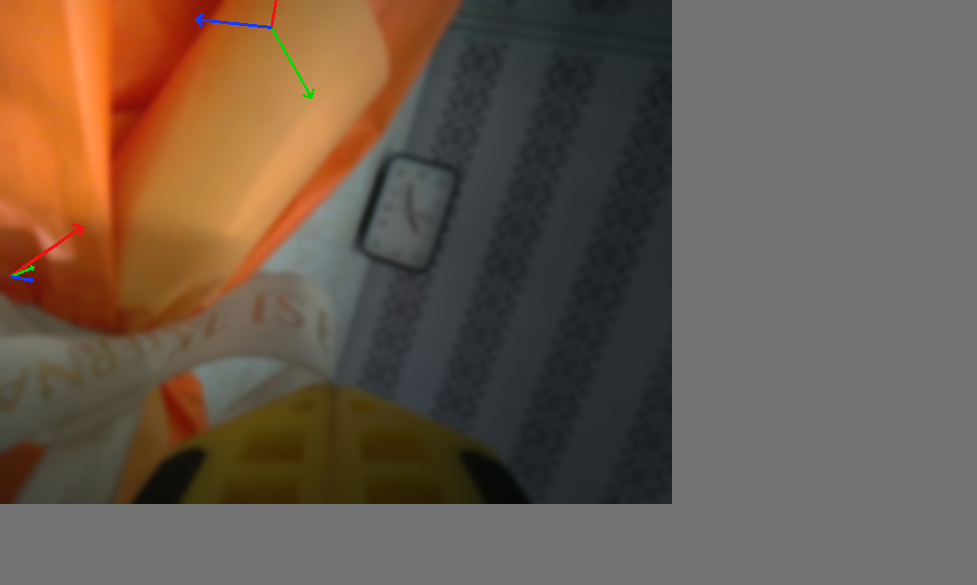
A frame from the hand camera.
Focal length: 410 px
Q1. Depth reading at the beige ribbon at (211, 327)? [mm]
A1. 104 millimeters

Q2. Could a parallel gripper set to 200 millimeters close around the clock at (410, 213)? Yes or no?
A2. Yes

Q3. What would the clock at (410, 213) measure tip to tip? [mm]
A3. 146 millimeters

